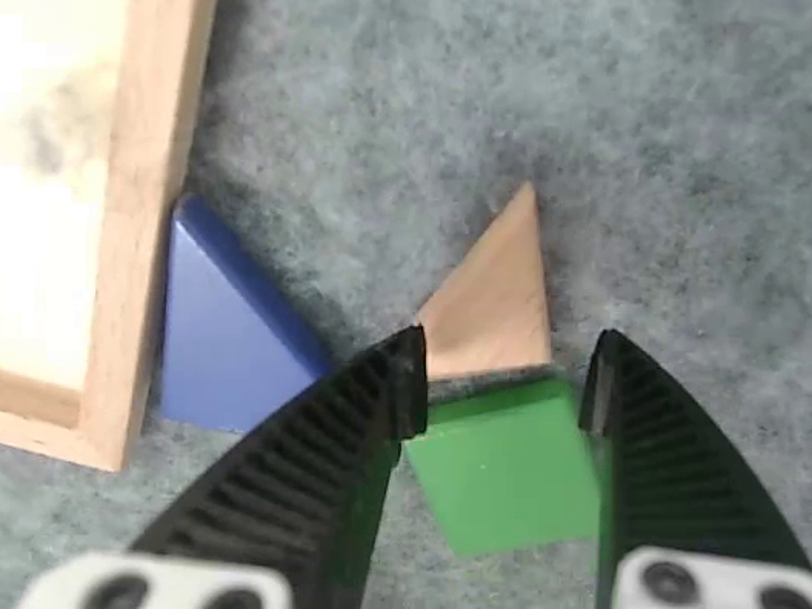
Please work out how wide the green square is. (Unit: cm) I'd put it at 3.5 centimetres.
